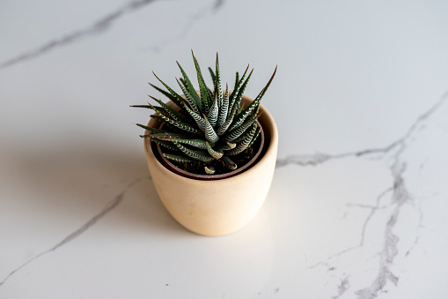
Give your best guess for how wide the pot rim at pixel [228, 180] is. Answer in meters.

Close to 0.083 m.

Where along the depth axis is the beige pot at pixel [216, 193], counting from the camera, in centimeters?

Roughly 46.0 cm.

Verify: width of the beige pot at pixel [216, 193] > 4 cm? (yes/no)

yes

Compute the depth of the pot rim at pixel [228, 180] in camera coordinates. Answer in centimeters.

45.5 cm from the camera.

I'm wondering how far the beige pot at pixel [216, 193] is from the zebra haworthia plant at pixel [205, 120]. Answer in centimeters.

They're about 4.9 cm apart.

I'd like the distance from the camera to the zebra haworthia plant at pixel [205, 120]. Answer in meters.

Around 0.440 m.

